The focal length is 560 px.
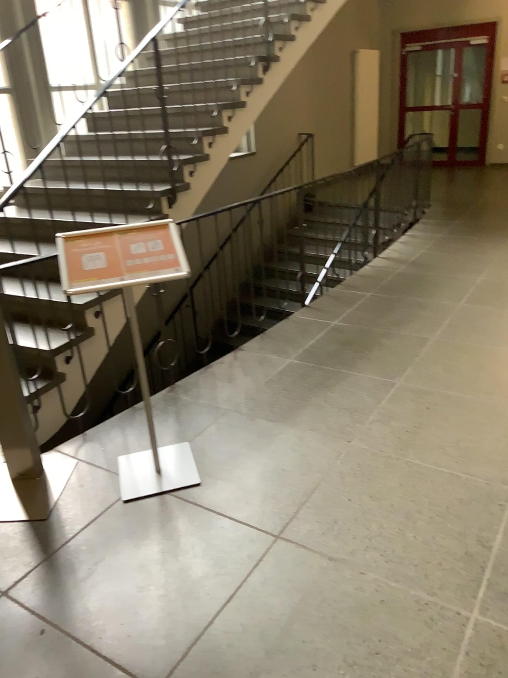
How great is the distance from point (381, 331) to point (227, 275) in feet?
3.58

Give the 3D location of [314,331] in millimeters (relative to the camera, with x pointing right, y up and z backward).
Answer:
(422, 4, -3816)

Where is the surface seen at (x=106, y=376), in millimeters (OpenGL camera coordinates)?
(-861, -261, -3285)

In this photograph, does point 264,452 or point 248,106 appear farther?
point 248,106

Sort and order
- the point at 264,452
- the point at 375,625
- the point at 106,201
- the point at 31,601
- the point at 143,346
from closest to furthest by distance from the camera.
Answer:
the point at 375,625 < the point at 31,601 < the point at 264,452 < the point at 143,346 < the point at 106,201

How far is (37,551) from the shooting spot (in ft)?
6.80

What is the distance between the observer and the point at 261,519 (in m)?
2.16

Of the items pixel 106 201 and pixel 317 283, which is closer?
pixel 106 201

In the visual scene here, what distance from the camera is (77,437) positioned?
2.80 m

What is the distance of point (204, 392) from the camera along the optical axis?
10.2ft

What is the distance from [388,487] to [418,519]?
0.21 metres

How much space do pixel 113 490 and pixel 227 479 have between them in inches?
19.0

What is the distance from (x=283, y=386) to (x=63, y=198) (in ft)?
7.77

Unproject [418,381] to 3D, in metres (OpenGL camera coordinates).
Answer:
(0.91, -0.27, -3.08)

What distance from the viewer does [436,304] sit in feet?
13.5

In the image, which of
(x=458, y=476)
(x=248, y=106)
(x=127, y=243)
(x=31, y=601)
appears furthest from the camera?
(x=248, y=106)

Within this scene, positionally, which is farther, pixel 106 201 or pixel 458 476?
pixel 106 201

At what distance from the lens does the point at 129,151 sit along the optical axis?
457cm

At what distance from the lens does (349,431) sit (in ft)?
8.79

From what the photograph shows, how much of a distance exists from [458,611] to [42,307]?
2654 millimetres

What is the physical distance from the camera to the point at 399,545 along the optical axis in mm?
1975

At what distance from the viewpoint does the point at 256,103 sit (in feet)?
15.2

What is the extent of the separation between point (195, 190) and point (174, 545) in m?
2.75
